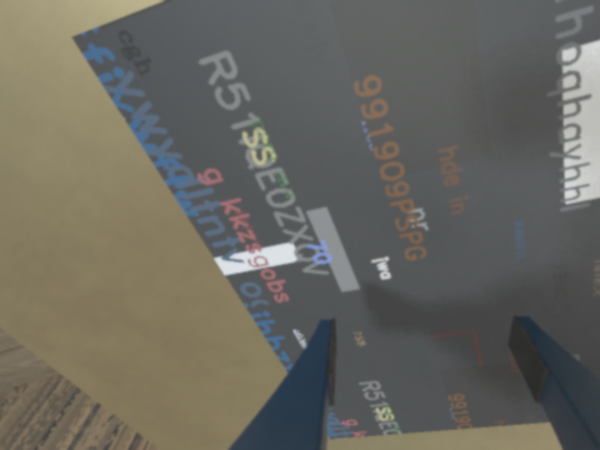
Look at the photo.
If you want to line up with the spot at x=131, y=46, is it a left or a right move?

The spot at x=131, y=46? left.

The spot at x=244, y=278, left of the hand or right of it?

I'd say left.

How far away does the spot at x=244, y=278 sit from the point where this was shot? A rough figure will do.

Roughly 18 centimeters.

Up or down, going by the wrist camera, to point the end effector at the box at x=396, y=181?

Up, in its own frame.

